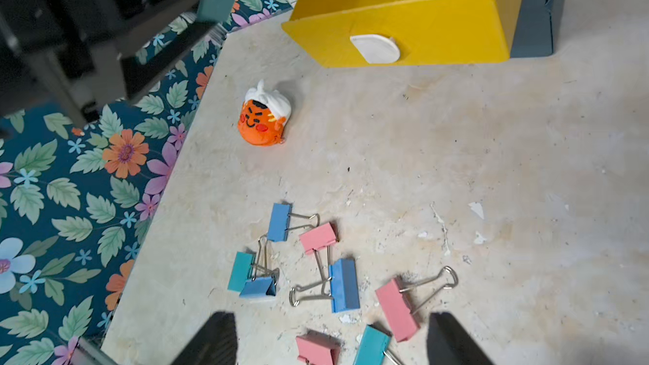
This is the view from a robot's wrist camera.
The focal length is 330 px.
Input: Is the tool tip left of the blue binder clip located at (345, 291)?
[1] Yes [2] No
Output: [1]
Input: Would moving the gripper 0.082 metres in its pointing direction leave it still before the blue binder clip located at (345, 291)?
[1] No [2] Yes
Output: [2]
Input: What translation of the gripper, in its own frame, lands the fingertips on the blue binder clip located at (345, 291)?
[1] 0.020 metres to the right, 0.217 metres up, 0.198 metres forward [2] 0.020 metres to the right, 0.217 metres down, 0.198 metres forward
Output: [2]
